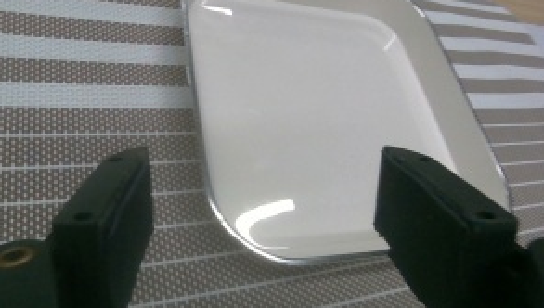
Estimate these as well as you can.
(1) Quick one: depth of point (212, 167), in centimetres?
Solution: It's roughly 16.0 cm from the lens.
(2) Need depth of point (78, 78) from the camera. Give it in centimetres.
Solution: Approximately 15.2 cm.
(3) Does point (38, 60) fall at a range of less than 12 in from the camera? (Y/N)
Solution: Y
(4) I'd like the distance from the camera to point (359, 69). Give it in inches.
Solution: It's roughly 9.0 in from the lens.
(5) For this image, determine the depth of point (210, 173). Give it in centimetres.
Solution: I'd estimate 15.9 cm.
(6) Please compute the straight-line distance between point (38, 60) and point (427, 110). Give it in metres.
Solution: Close to 0.197 m.
